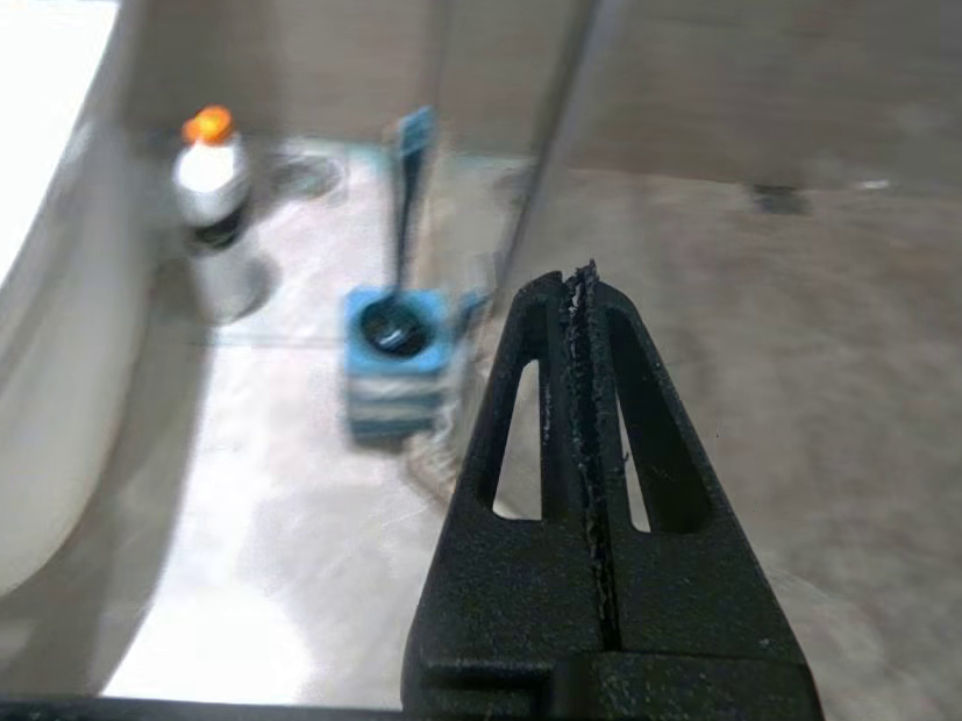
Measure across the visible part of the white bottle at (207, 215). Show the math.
Physical span ~ 5.6 cm
Endpoints: (183, 218), (246, 211)
Span in the image = sqrt((246 - 183)**2 + (218 - 211)**2) = 63 px
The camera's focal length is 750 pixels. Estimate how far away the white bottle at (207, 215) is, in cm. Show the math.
Depth = focal length * physical span / span in the image = 750 * 5.6 / 63 = 66.7 cm
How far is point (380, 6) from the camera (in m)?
0.90
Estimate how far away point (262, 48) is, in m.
0.92
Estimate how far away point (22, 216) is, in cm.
42.7
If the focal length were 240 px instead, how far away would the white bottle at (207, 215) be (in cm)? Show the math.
Depth = focal length * physical span / span in the image = 240 * 5.6 / 63 = 21.3 cm
